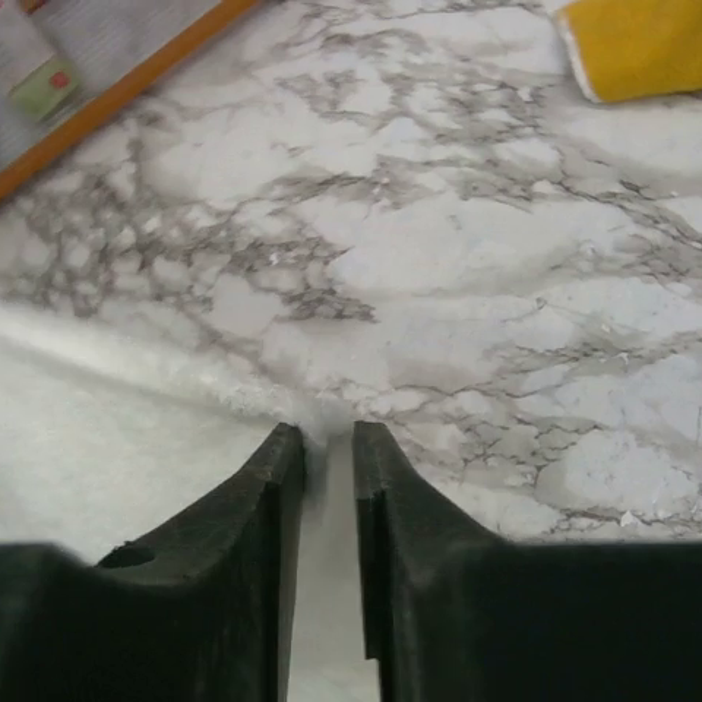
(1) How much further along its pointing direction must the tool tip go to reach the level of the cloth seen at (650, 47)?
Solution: The cloth seen at (650, 47): 295 millimetres.
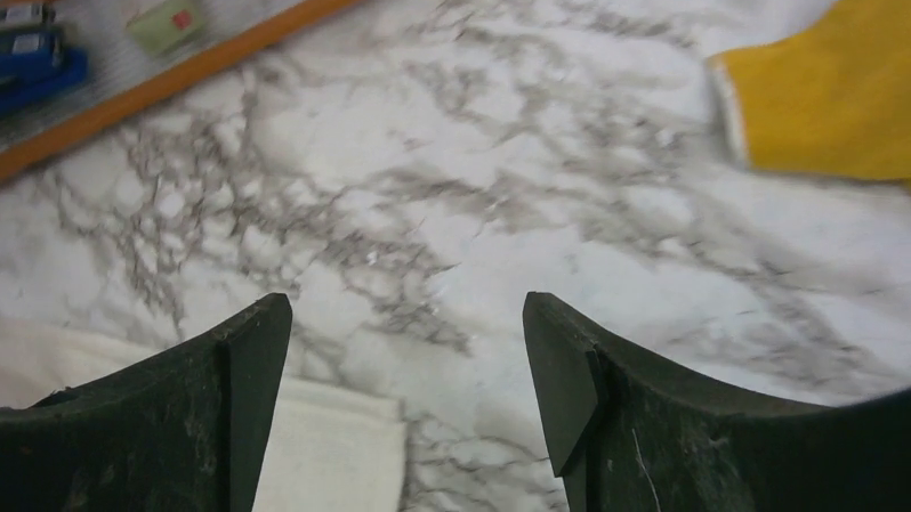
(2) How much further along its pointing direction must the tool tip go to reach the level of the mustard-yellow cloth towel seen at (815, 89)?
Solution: The mustard-yellow cloth towel seen at (815, 89): 157 millimetres.
